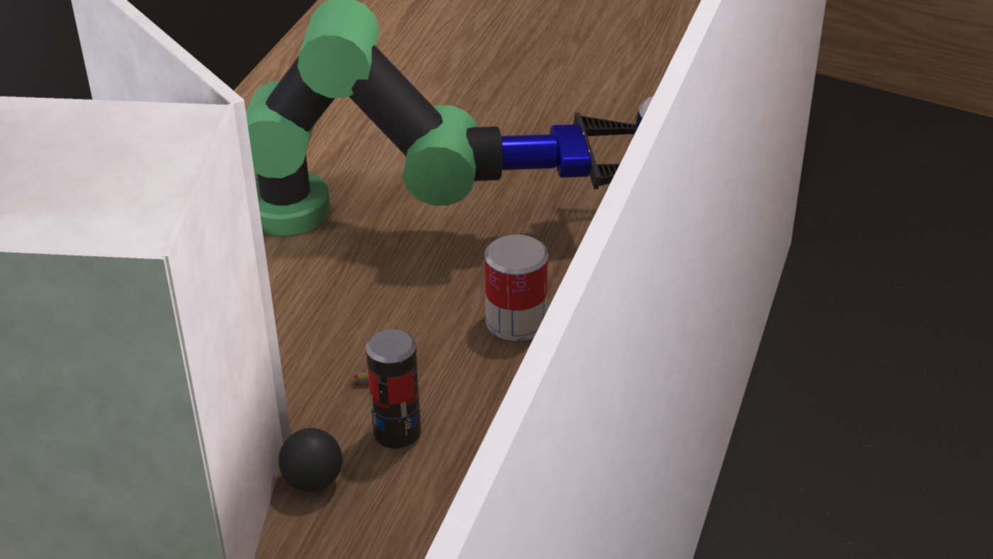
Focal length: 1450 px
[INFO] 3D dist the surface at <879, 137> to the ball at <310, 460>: 2.30m
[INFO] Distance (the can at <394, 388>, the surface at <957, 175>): 2.17m
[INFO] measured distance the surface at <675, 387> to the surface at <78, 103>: 0.83m
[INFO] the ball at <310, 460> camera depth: 1.50m
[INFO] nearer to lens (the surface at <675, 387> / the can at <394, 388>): the can at <394, 388>
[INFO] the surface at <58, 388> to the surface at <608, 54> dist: 1.24m
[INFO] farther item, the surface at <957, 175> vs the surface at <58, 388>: the surface at <957, 175>
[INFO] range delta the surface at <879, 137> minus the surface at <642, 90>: 1.28m
